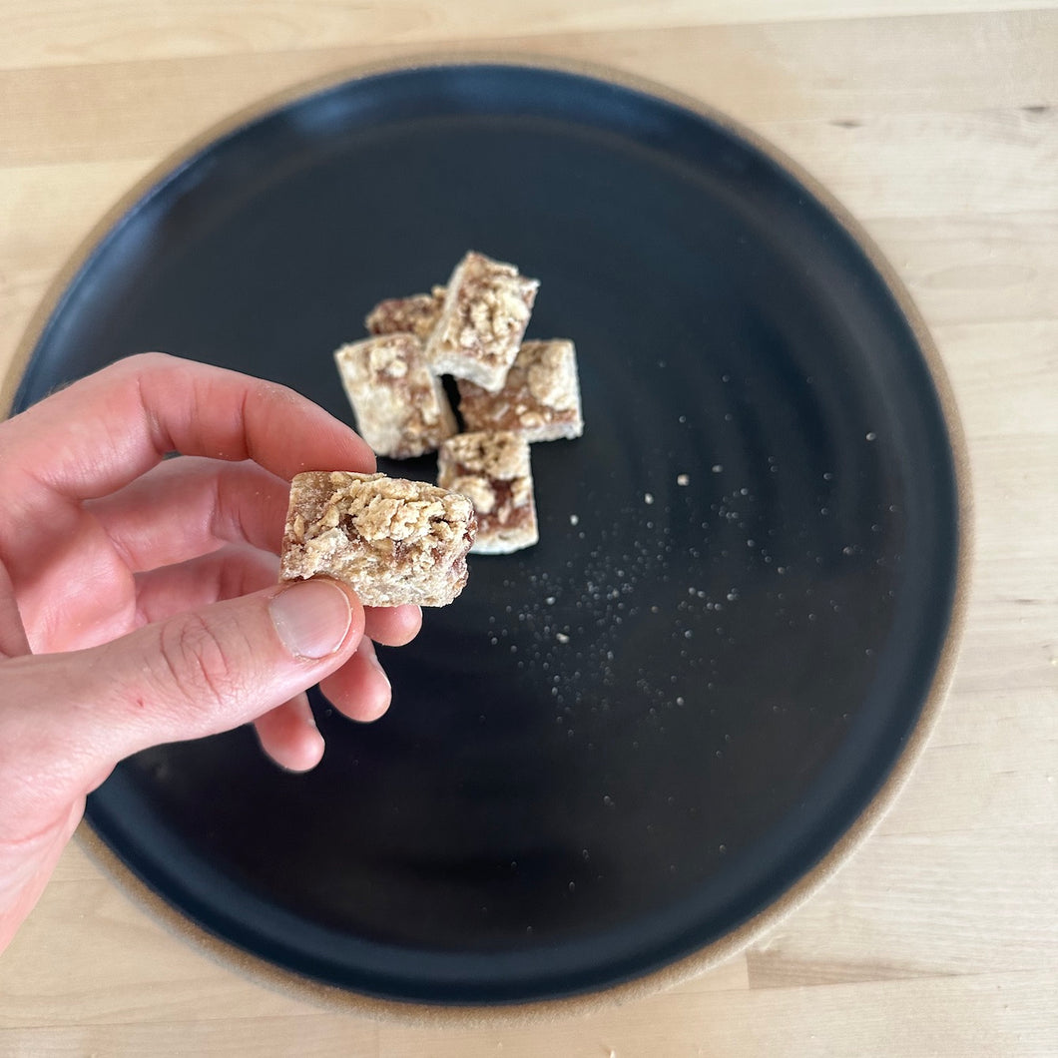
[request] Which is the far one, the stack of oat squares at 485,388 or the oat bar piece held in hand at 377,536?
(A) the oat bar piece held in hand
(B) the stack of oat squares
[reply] B
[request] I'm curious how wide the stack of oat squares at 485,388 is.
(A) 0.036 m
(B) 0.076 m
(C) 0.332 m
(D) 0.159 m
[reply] B
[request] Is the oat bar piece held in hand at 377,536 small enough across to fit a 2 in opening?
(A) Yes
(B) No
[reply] A
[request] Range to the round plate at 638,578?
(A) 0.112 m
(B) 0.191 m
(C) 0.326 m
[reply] C
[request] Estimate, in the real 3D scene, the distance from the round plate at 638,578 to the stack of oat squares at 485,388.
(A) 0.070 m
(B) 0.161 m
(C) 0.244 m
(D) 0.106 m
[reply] A
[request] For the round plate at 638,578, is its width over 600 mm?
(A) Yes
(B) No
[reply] B
